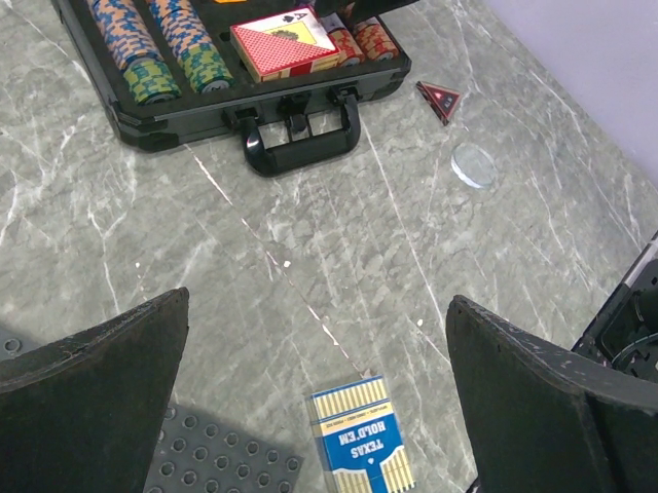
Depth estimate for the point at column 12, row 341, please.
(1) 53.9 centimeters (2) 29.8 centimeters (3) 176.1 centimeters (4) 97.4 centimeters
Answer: 2
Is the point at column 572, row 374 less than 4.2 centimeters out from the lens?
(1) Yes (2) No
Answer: 2
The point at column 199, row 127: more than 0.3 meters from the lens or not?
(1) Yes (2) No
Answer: 1
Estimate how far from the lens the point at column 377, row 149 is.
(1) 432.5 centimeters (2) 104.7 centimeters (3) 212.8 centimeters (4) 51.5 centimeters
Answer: 4
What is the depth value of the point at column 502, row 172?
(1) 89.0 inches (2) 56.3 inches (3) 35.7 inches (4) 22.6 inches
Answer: 4
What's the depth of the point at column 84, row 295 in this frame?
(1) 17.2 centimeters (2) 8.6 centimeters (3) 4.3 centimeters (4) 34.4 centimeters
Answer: 4
